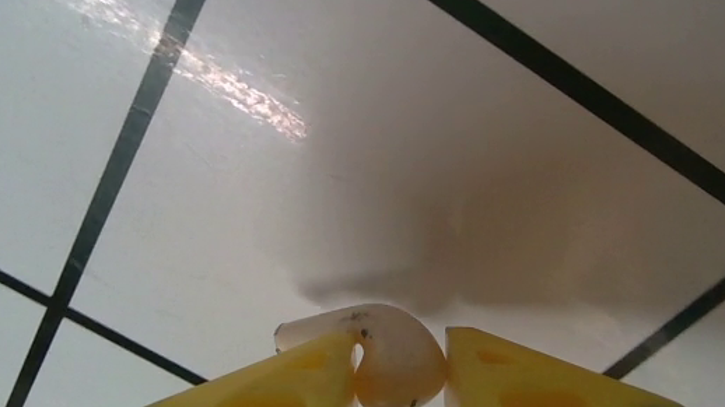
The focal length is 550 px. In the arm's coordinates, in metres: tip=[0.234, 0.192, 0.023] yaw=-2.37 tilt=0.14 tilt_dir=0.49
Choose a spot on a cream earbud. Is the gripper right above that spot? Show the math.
Cream earbud: pixel (402, 372)
Where the gripper would land: (399, 359)
Error right in the image ≈ 0.001 m
Error up in the image ≈ 0.002 m
Image right, in the arm's axes = (cos(yaw), sin(yaw)) = (cos(-2.37), sin(-2.37)) = (-0.717, -0.697)
Image up, in the arm's axes = (-sin(yaw), cos(yaw)) = (0.697, -0.717)
Move = error right × image right + error up × image up = 0.001 × (-0.717, -0.697) + 0.002 × (0.697, -0.717) = (0.001, -0.002) m
New position = tip + move = (0.234, 0.192) + (0.001, -0.002) = (0.235, 0.190) m
Distance to move = √(0.001² + (-0.002)²) = 0.002 m
Lined up (within 0.02 m)? 0.002 < 0.02, so yes
